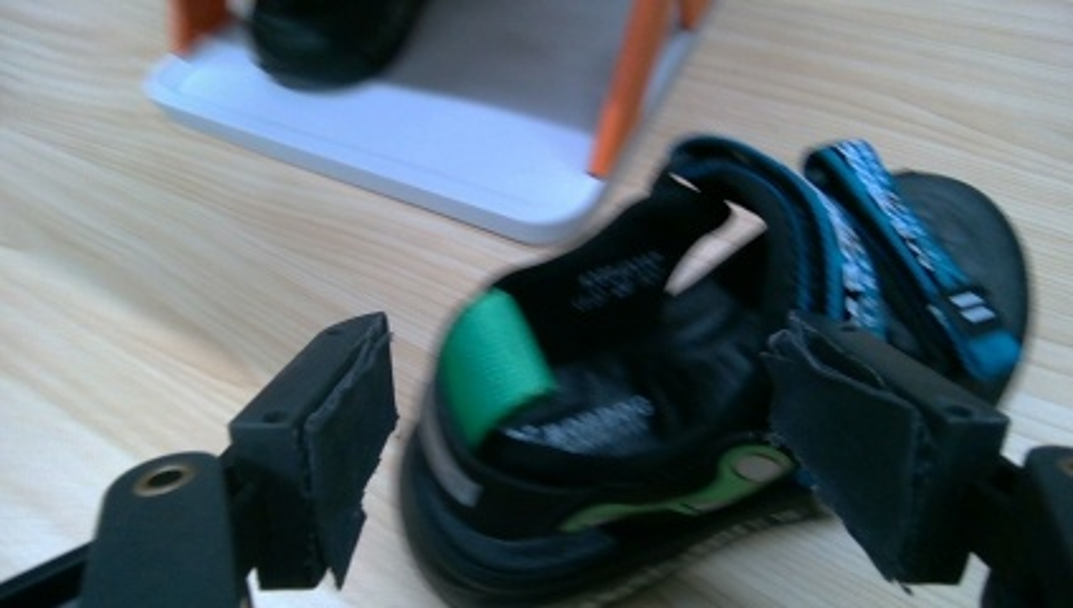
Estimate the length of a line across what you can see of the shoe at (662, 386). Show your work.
True span: about 18.3 cm
Edge pixels: (416, 551), (963, 186)
Span in the image = sqrt((963 - 416)^2 + (551 - 186)^2) = 658 px
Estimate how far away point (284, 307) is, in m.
0.208
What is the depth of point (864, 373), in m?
0.073
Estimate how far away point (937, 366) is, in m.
0.121
